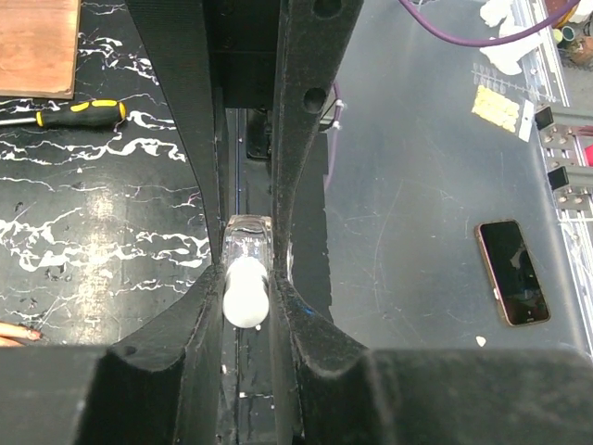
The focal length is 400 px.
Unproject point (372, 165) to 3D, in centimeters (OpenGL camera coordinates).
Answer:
(10.9, 8.3, -59.8)

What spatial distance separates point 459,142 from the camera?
661 mm

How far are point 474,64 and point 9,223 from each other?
2.463 ft

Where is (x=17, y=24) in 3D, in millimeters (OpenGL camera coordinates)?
(-363, 259, -481)

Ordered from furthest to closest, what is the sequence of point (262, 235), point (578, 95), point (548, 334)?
1. point (578, 95)
2. point (548, 334)
3. point (262, 235)

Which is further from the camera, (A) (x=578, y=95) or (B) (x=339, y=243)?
(A) (x=578, y=95)

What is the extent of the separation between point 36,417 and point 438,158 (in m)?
0.664

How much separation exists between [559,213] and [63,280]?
728mm

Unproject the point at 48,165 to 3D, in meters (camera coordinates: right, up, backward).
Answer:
(-0.301, 0.070, -0.454)

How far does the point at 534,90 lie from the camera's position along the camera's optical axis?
748mm

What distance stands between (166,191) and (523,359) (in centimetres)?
49.4

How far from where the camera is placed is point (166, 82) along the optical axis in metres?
0.131

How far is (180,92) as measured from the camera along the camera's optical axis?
135mm

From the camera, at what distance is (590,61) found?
2.167 m

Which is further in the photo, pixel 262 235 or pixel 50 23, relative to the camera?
pixel 50 23

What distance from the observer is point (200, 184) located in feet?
0.515

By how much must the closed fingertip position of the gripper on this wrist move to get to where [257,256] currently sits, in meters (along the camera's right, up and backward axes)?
(0.004, 0.006, -0.009)

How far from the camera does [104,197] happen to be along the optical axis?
18.28 inches

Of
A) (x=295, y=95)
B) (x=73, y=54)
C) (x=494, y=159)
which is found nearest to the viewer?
(x=295, y=95)

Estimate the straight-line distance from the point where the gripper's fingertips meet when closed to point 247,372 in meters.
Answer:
0.352

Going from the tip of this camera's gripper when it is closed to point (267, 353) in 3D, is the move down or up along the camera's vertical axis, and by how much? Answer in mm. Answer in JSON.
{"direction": "down", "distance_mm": 137}

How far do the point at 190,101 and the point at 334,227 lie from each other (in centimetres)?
42.3

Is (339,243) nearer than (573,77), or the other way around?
(339,243)

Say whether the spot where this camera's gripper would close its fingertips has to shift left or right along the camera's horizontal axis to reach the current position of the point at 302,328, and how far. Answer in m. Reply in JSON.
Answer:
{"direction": "right", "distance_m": 0.021}

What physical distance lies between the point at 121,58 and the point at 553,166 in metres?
0.695

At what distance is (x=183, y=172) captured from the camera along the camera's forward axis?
1.656 feet

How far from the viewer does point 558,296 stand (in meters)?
0.631
